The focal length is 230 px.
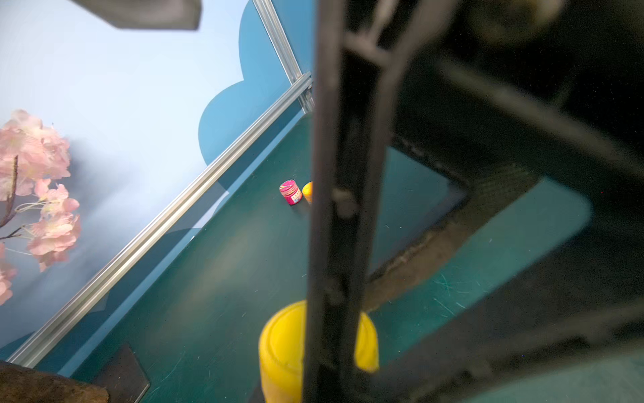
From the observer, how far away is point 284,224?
15.60 inches

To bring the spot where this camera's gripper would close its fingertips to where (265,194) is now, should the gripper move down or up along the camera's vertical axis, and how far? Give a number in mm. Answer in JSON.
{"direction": "up", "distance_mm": 101}

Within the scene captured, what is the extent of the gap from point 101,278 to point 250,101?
0.497 metres

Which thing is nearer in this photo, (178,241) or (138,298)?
(138,298)

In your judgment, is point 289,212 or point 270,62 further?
point 270,62

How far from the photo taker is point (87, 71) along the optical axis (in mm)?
382

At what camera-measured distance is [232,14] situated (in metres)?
0.550

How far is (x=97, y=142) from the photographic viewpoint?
0.408 metres

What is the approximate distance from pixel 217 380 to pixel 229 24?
0.684 meters

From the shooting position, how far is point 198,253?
457mm

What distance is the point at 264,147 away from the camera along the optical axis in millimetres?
643

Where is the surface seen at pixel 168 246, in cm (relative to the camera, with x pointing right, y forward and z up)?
(-33.0, 50.2, -5.7)

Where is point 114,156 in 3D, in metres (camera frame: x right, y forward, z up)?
(-0.385, 0.428, 0.112)

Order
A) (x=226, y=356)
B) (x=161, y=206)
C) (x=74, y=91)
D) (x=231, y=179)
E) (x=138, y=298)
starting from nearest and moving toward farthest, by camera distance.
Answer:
(x=226, y=356) < (x=74, y=91) < (x=138, y=298) < (x=161, y=206) < (x=231, y=179)

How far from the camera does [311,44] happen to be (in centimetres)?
61.8

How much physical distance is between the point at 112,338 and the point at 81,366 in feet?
0.193

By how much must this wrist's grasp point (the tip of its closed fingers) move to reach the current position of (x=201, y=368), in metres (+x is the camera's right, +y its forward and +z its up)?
(-0.143, 0.183, -0.121)

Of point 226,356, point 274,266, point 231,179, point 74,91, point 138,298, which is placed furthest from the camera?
point 231,179

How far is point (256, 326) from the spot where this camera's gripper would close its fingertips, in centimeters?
21.5

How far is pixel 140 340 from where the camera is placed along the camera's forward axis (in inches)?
14.21

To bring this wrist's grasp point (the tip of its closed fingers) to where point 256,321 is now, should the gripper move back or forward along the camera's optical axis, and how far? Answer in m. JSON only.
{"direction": "forward", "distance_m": 0.192}

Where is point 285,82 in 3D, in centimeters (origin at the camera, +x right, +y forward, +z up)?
(-9.9, 68.8, 38.8)

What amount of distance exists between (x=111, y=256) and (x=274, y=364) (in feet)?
1.815

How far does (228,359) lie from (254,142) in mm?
495

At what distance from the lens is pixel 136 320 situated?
39.9cm

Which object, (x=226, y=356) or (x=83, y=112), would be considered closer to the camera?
(x=226, y=356)

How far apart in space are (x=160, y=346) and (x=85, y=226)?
26.6 cm
